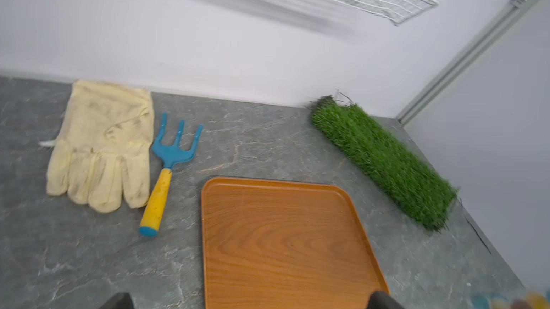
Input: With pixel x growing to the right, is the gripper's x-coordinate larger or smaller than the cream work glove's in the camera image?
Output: larger
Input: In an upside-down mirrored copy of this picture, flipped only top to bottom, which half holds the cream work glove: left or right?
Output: left
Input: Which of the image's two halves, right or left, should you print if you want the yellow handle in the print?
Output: left
